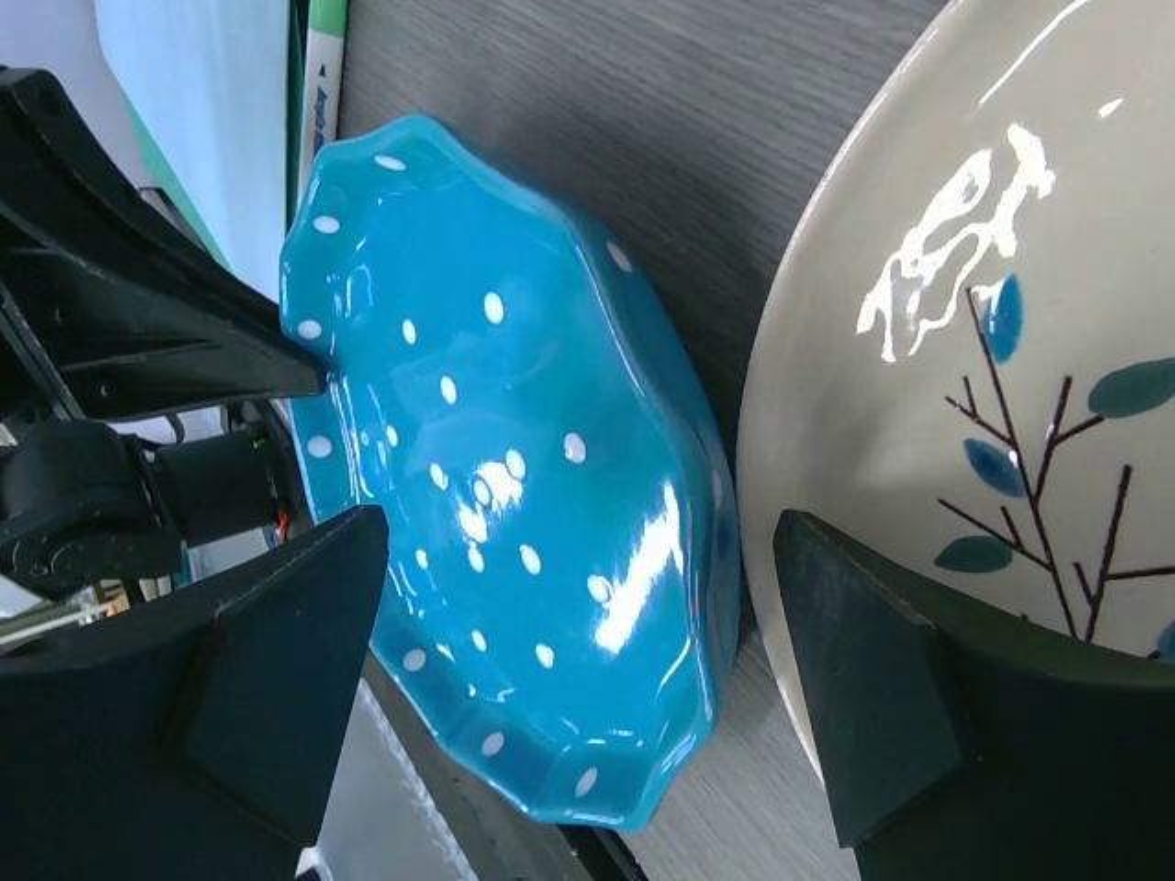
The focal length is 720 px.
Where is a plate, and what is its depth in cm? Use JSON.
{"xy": [516, 404], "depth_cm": 18.8}
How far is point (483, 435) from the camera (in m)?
0.20
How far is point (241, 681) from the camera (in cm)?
8.9
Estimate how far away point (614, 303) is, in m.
0.14
